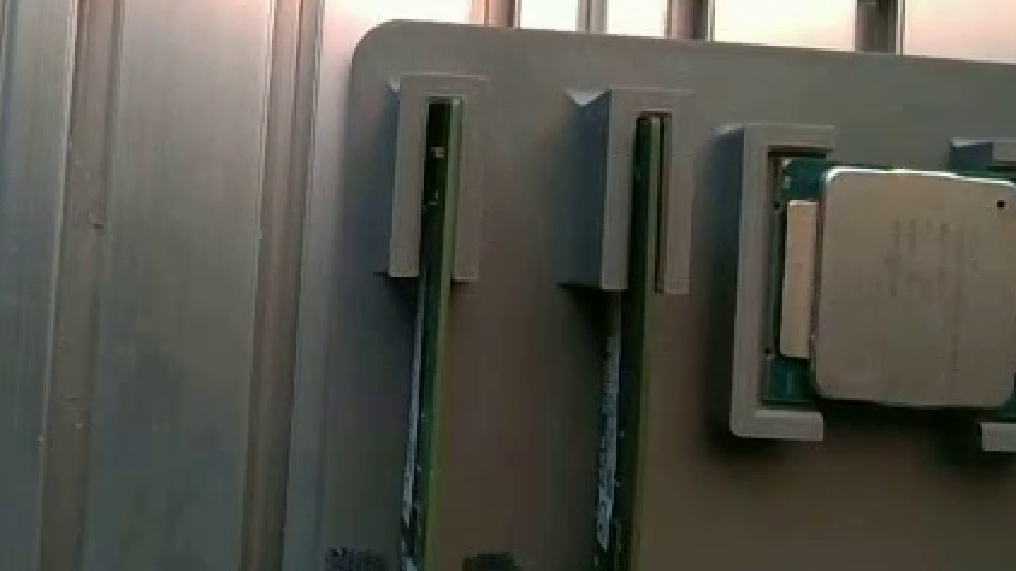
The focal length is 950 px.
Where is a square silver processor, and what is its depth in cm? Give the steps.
Pixel: (916, 321)
Edge pixels: (911, 405), (924, 171)
Apparent size = sqrt((924 - 911)**2 + (405 - 171)**2) = 234 px
True size ~ 4.3 cm
Depth = focal length * true size / apparent size = 950 * 4.3 / 234 = 17.5 cm
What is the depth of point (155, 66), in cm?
19.3
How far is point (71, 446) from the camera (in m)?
0.190
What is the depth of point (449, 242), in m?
0.159
